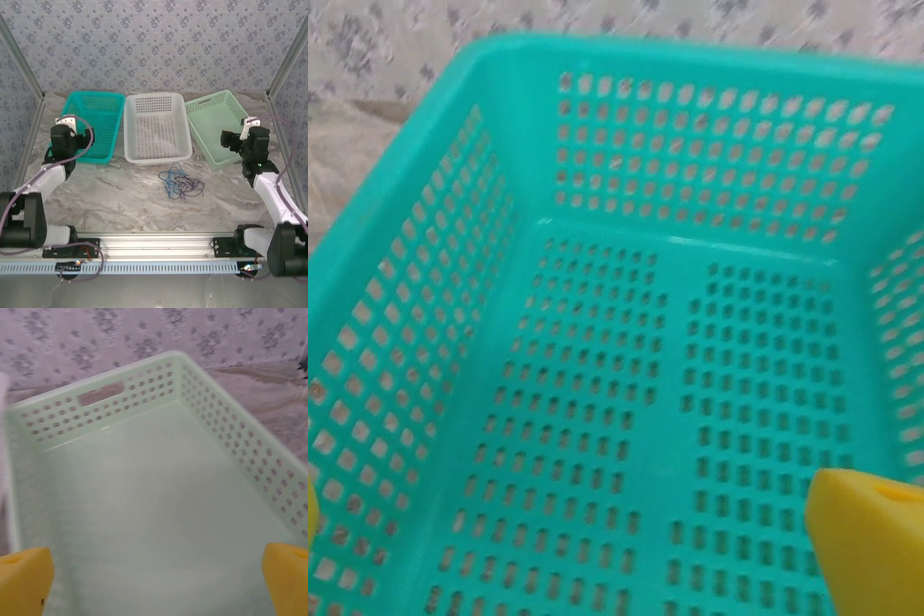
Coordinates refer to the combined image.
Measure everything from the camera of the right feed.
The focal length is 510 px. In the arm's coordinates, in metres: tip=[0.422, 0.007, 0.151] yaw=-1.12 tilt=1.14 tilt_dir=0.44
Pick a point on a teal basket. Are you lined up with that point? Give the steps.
Teal basket: pixel (650, 53)
Going straight down, the gripper lands at: (553, 612)
Gap right in the image: about 0.045 m
Gap up in the image: about 0.227 m
Image right, in the arm's axes = (cos(yaw), sin(yaw)) = (cos(-1.12), sin(-1.12)) = (0.436, -0.900)
Image up, in the arm's axes = (-sin(yaw), cos(yaw)) = (0.900, 0.436)
Move = gap right * image right + gap up * image up = 0.045 * (0.436, -0.900) + 0.227 * (0.900, 0.436) = (0.224, 0.058) m
Target = tip + move = (0.422, 0.007) + (0.224, 0.058) = (0.646, 0.065) m
Distance to move = sqrt(0.224^2 + 0.058^2) = 0.231 m
Lined up (within 0.02 m)? 0.231 >= 0.02, so no
